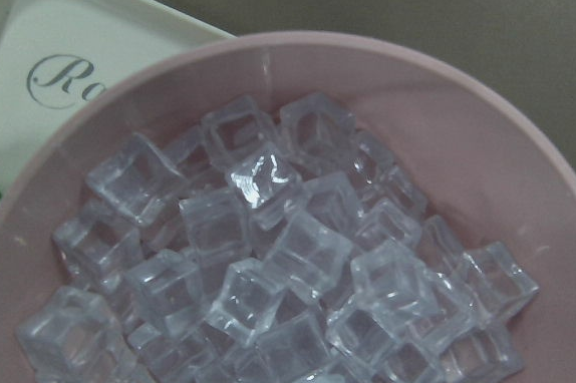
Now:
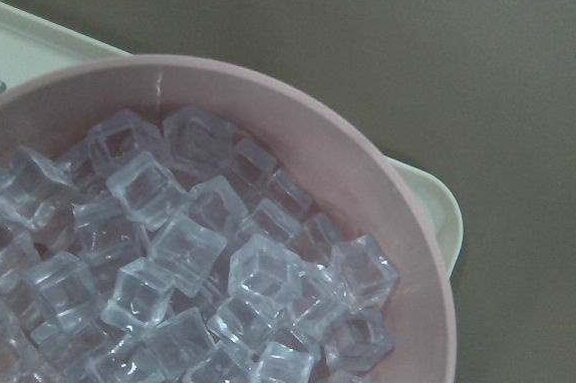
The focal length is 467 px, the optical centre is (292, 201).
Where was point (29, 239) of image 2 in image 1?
[137, 236]
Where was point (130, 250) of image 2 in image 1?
[241, 249]
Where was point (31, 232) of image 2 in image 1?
[139, 228]
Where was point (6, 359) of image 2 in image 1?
[105, 366]
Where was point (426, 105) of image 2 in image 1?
[543, 98]
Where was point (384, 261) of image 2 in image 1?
[519, 271]
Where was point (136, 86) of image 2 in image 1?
[271, 68]
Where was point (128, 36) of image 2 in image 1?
[224, 15]
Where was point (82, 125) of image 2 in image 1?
[197, 111]
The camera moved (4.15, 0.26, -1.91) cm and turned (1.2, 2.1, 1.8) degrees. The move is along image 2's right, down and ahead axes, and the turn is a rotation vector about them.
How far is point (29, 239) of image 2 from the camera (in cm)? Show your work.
Same point in image 1: (137, 236)
Lens distortion: small
Corrected for the turn = (137, 236) rotated by (-1.2, -2.1, -1.8) degrees = (119, 252)
Disparity in x = 119 − 29 = 90 px
Pixels from centre = 119 − 292 = -173 px
Depth = (focal length × move right − pixels from centre × move ahead) / disparity = (467 × 4.15 − (-173) × (-1.91)) / 90 = (1938.05 − 330.43) / 90 = 1607.62 / 90 = 17.9 cm
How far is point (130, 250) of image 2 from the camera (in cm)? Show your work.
Same point in image 1: (241, 249)
Lens distortion: small
Corrected for the turn = (241, 249) rotated by (-1.2, -2.1, -1.8) degrees = (225, 261)
Disparity in x = 225 − 130 = 95 px
Pixels from centre = 225 − 292 = -67 px
Depth = (focal length × move right − pixels from centre × move ahead) / disparity = (467 × 4.15 − (-67) × (-1.91)) / 95 = (1938.05 − 127.97) / 95 = 1810.08 / 95 = 19.1 cm
